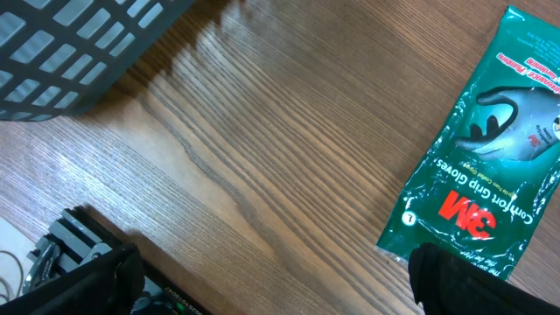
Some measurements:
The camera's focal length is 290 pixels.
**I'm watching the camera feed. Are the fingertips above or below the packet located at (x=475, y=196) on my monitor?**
below

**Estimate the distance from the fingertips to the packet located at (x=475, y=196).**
275 millimeters

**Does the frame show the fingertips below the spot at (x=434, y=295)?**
no

